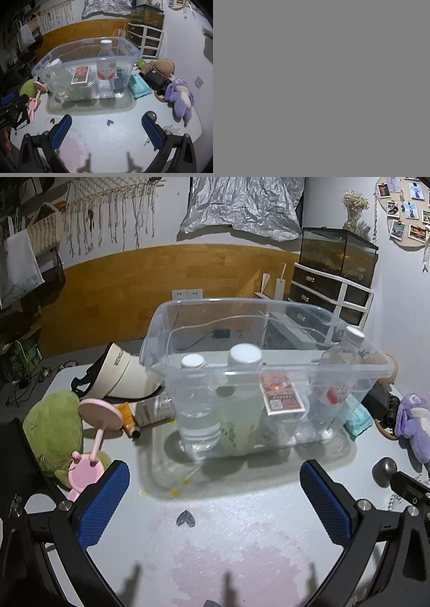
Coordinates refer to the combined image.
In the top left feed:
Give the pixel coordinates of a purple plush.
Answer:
[179,96]

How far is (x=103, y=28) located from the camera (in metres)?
0.85

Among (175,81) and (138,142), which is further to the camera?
(175,81)

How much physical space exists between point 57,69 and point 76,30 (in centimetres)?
101.3

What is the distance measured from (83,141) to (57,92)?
0.22m

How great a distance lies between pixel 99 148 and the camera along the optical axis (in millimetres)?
228

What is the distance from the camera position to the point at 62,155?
19.9 cm

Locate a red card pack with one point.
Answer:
(80, 75)

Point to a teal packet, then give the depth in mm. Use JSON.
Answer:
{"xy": [140, 86], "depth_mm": 365}

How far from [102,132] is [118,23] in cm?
117.7

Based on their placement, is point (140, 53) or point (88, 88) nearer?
point (140, 53)

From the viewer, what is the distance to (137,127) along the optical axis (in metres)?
0.27

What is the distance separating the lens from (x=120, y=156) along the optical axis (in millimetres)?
205

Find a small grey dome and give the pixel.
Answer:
[151,115]

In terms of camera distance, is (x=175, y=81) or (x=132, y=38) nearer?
(x=175, y=81)

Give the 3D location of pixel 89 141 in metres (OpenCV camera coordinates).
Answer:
(-0.063, 0.175, 0.246)

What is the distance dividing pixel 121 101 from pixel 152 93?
173mm

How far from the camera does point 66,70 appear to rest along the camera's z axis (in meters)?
0.21

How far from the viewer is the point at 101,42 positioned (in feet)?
0.63

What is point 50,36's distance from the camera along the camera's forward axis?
77.8 centimetres

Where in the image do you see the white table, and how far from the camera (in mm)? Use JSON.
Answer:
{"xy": [119, 133], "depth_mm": 264}

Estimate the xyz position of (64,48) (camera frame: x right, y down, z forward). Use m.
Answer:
(-0.238, -0.237, 0.363)
